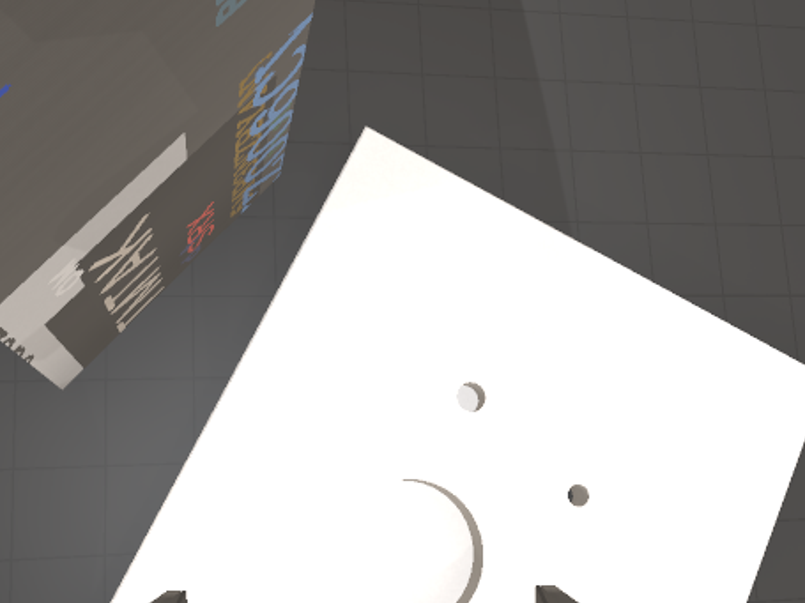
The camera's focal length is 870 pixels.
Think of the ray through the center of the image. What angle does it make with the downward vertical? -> 18 degrees
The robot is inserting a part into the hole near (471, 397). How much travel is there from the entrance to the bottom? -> 6 millimeters
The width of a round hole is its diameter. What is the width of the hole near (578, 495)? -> 5 millimeters
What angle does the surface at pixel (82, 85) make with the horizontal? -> 90 degrees
